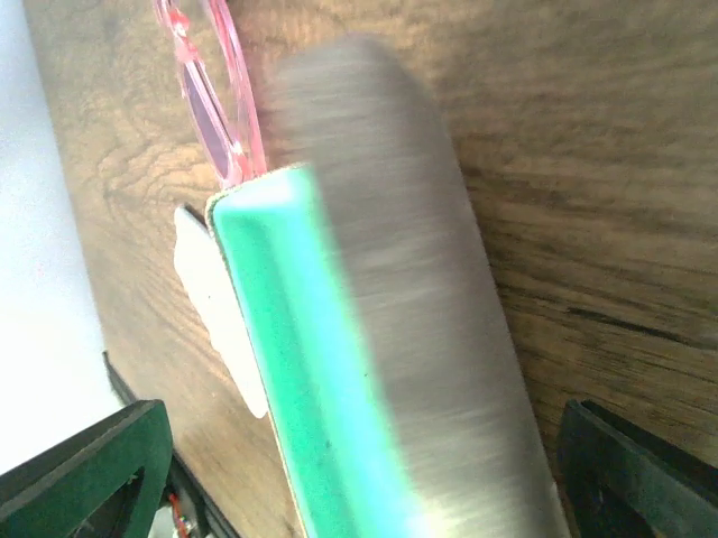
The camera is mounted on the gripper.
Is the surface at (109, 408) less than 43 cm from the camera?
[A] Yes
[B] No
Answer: [B] No
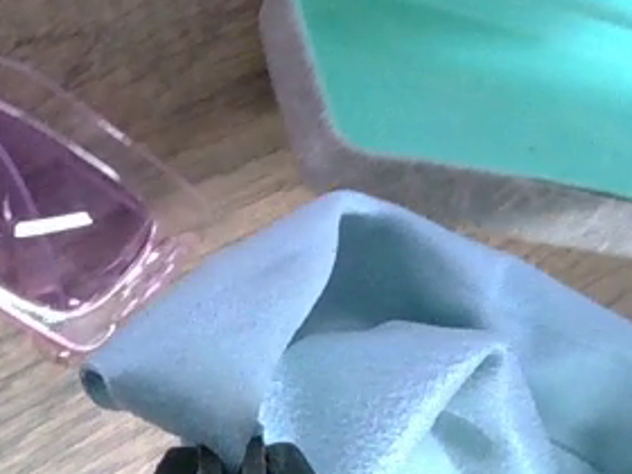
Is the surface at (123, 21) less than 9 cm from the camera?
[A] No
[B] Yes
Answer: [A] No
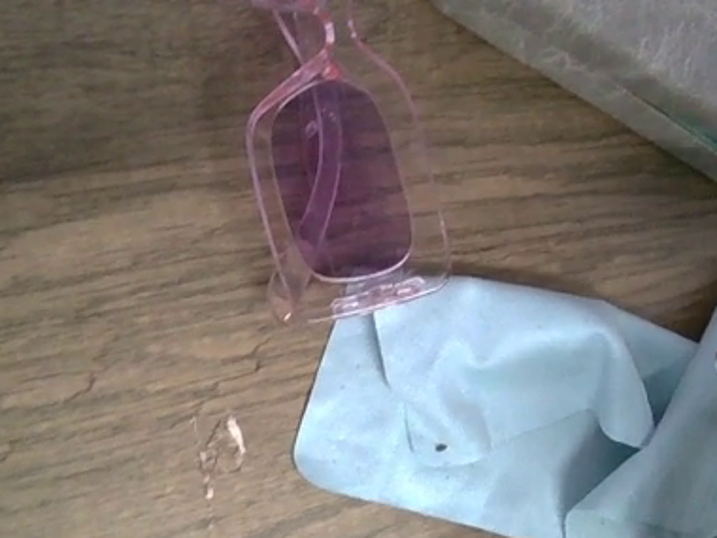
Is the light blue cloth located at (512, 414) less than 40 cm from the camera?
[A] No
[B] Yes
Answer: [B] Yes
